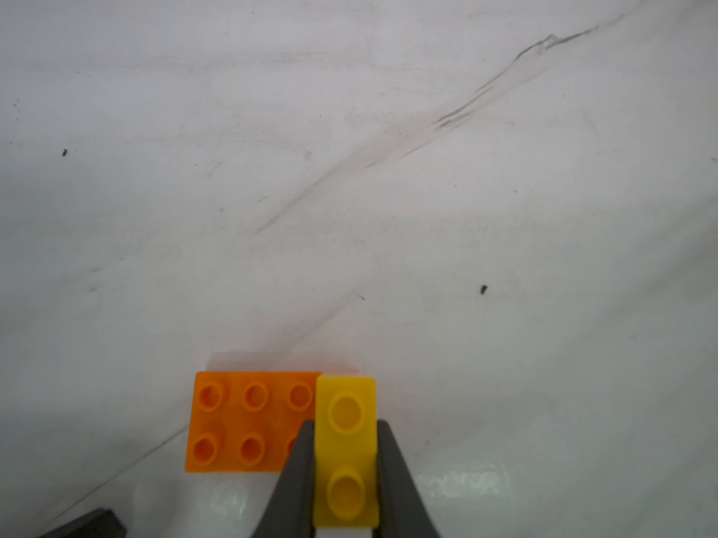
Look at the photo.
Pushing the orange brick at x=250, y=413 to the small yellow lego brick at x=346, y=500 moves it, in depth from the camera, closer
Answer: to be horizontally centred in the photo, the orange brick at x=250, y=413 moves right.
